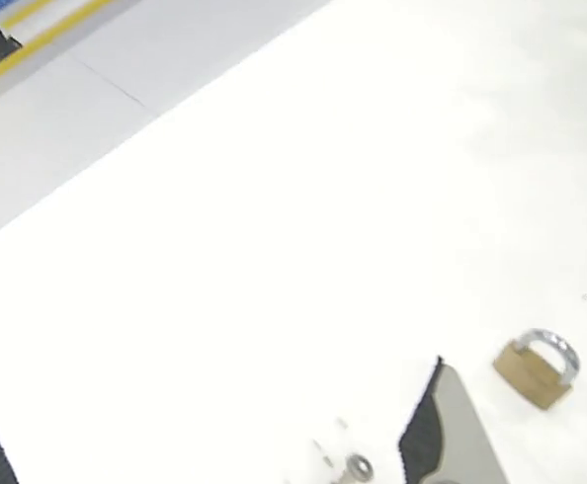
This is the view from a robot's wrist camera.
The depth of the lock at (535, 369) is 30.8 cm.
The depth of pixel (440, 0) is 61.0 cm.
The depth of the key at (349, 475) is 30.0 cm.
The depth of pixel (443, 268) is 40.0 cm.
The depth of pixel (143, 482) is 30.5 cm.
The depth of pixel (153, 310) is 39.5 cm.
